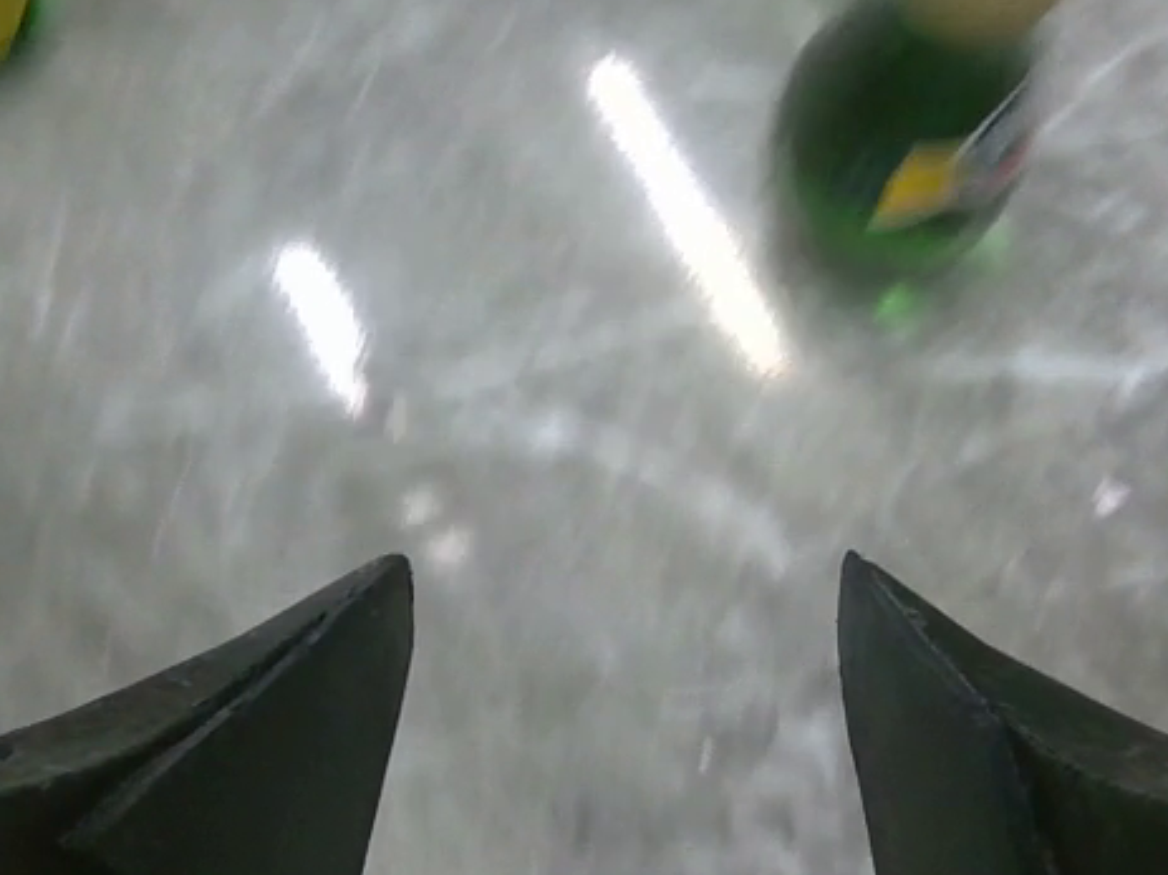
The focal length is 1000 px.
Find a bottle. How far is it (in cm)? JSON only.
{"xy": [906, 104], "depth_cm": 20.0}
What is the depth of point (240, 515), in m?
0.35
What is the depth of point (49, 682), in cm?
35.8
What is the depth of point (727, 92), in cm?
33.8
